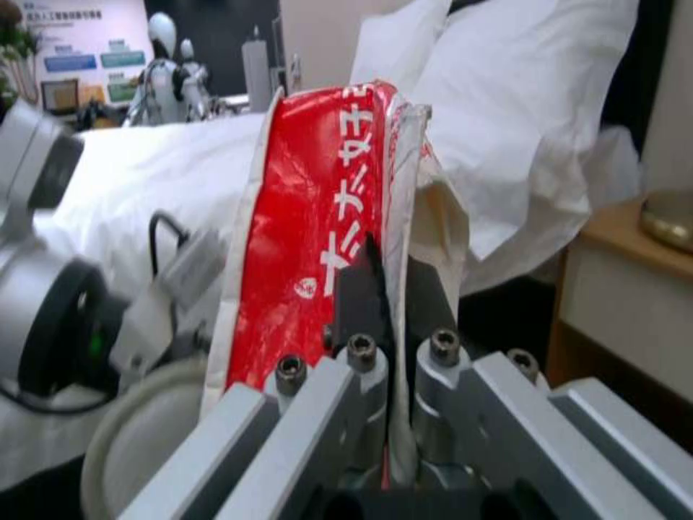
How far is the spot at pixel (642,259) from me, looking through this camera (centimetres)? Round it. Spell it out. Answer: fifty-six centimetres
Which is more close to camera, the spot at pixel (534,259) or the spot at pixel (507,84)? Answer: the spot at pixel (534,259)
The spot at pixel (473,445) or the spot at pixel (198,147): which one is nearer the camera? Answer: the spot at pixel (473,445)
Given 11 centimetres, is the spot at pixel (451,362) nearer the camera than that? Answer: yes
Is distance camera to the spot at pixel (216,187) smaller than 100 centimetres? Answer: yes
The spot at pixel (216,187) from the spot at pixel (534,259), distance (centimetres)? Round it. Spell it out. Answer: fifty-six centimetres
